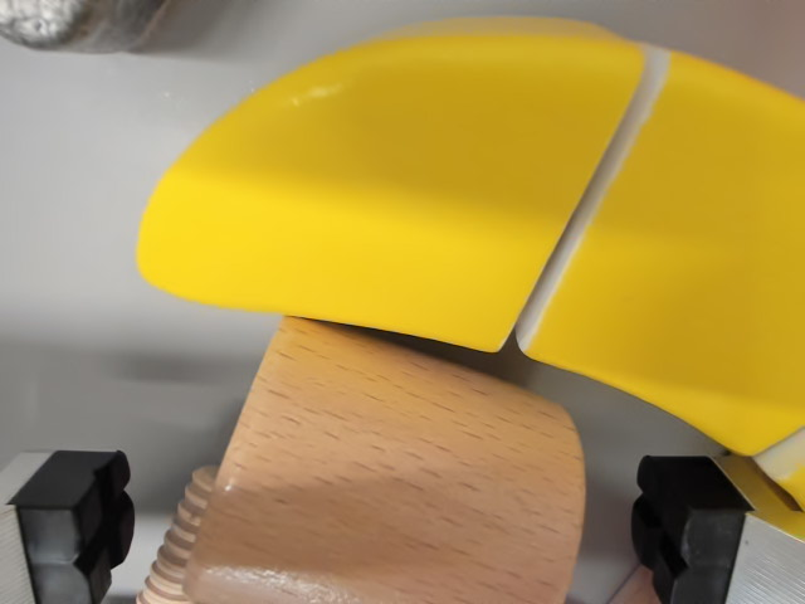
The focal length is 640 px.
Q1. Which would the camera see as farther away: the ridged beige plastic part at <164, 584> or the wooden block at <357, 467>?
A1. ridged beige plastic part

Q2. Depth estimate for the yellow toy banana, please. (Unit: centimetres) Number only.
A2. 7.2

